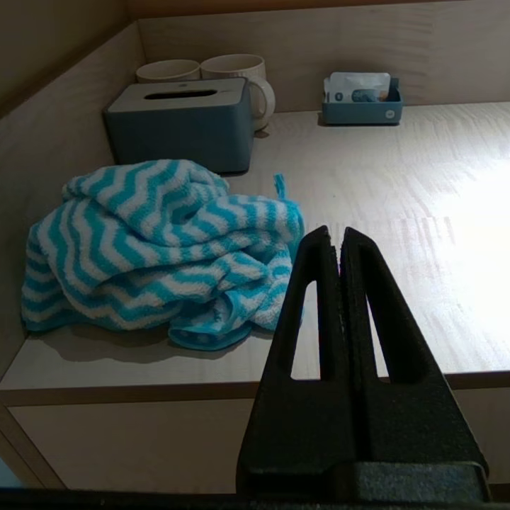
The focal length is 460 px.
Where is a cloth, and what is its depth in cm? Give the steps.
Position in the image: (156, 250)
Opposite edges: (155, 325), (173, 160)
Span in pixels = √((173 − 155)² + (325 − 160)²) = 166 px
Actual span ≈ 12.4 cm
Depth = focal length × actual span / span in pixels = 460 × 12.4 / 166 = 34.4 cm
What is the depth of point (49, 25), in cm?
44.9
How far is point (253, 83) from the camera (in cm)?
61.0
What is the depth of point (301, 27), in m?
0.659
